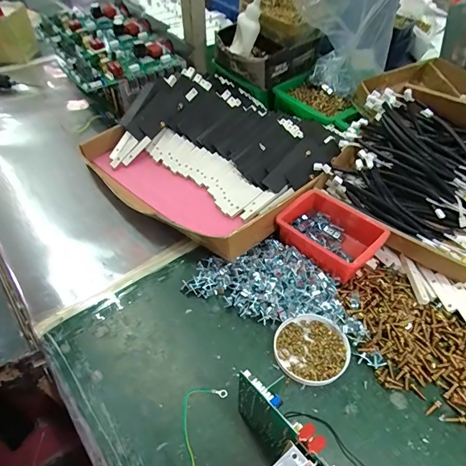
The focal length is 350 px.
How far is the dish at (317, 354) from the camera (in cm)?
48.1
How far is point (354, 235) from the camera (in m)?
0.531
